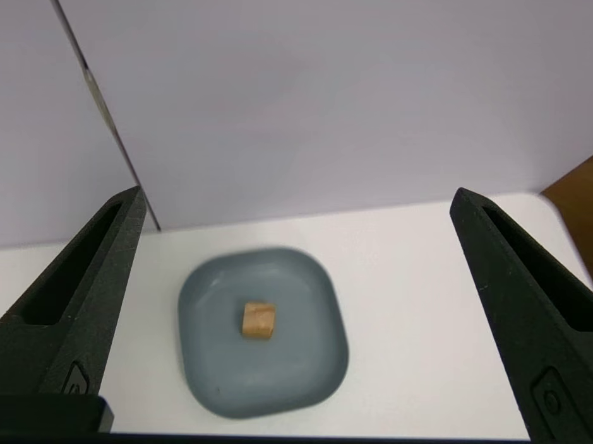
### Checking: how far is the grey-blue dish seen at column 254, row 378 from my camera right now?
34.5 centimetres

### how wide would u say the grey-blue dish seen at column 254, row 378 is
13.9 centimetres

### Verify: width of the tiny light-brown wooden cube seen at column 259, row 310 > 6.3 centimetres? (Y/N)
N

